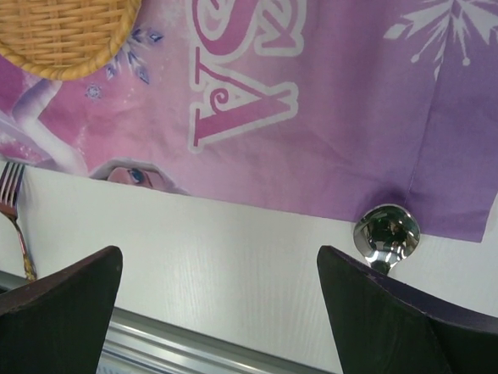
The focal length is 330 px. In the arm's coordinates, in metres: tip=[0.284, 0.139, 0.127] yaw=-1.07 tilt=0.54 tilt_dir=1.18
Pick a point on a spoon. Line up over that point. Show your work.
Spoon: at (388, 233)
Going straight down, the gripper lands at: (273, 171)
Offset right in the image ≈ 0.082 m
Offset up in the image ≈ -0.027 m
Image right, in the arm's axes = (cos(yaw), sin(yaw)) = (cos(-1.07), sin(-1.07)) = (0.480, -0.877)
Image up, in the arm's axes = (-sin(yaw), cos(yaw)) = (0.877, 0.480)
Move = offset right * image right + offset up * image up = 0.082 * (0.480, -0.877) + (-0.027) * (0.877, 0.480) = (0.016, -0.085) m
New position = tip + move = (0.284, 0.139) + (0.016, -0.085) = (0.300, 0.054) m
Distance to move = sqrt(0.016^2 + (-0.085)^2) = 0.086 m
Lined up before moving (within 0.02 m)? 0.086 >= 0.02, so no
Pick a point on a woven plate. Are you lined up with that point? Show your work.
Woven plate: at (54, 38)
Going straight down, the gripper lands at: (273, 171)
Offset right in the image ≈ -0.167 m
Offset up in the image ≈ 0.086 m
Image right, in the arm's axes = (cos(yaw), sin(yaw)) = (cos(-1.07), sin(-1.07)) = (0.480, -0.877)
Image up, in the arm's axes = (-sin(yaw), cos(yaw)) = (0.877, 0.480)
Move = offset right * image right + offset up * image up = -0.167 * (0.480, -0.877) + 0.086 * (0.877, 0.480) = (-0.005, 0.188) m
New position = tip + move = (0.284, 0.139) + (-0.005, 0.188) = (0.279, 0.327) m
Distance to move = sqrt((-0.005)^2 + 0.188^2) = 0.188 m
Lined up (within 0.02 m)? 0.188 >= 0.02, so no
